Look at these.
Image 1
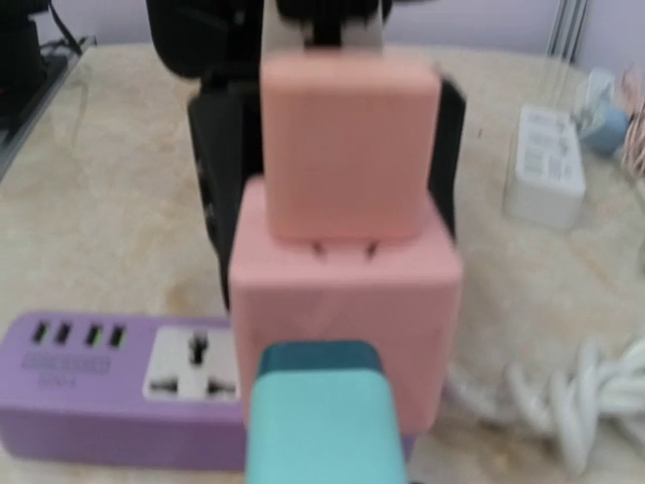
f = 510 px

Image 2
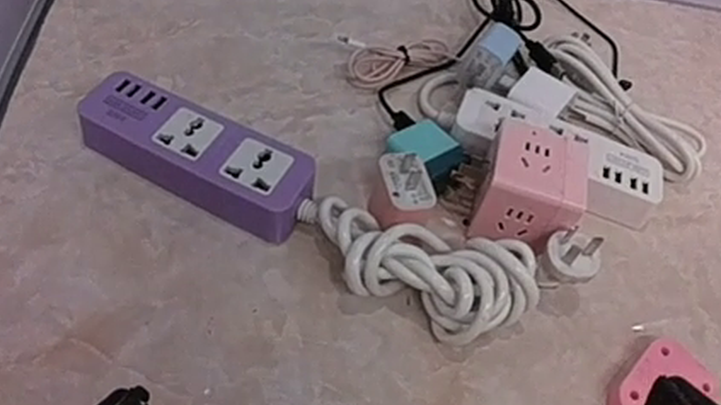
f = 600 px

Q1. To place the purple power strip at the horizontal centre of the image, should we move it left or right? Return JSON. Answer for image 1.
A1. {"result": "right"}

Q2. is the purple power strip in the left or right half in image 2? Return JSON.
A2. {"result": "left"}

